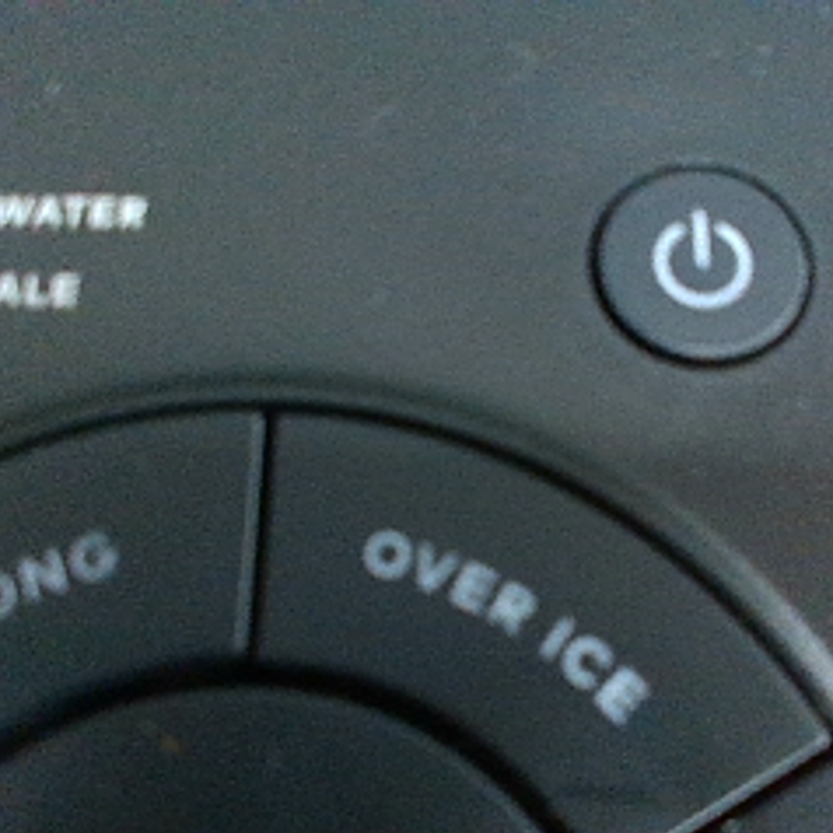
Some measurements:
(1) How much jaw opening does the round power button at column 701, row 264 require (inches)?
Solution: Around 0.5 in across.
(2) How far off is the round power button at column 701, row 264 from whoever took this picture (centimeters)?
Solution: I'd say 6.1 cm.
